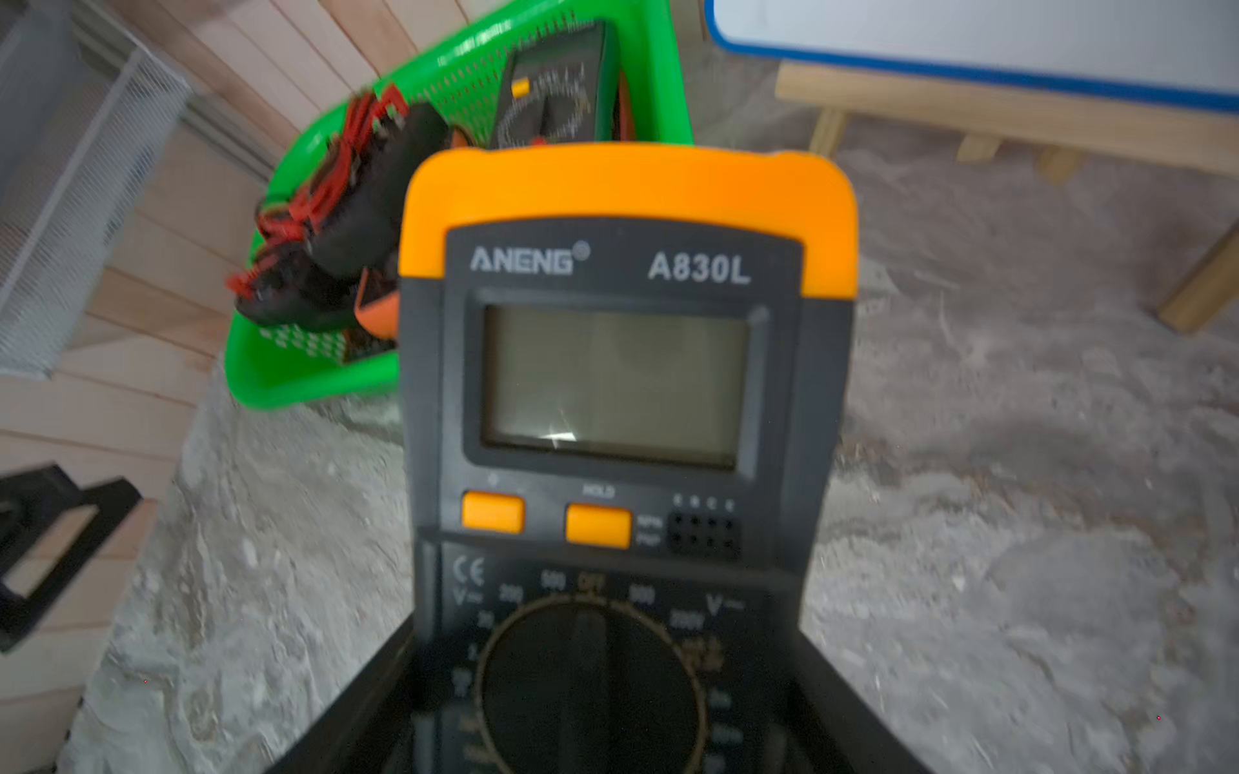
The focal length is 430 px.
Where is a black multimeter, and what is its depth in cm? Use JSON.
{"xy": [630, 286], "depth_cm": 6.3}
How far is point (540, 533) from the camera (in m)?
0.067
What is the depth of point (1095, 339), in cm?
21.3
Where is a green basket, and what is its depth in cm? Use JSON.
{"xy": [281, 364], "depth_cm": 34.0}
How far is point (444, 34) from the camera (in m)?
0.446
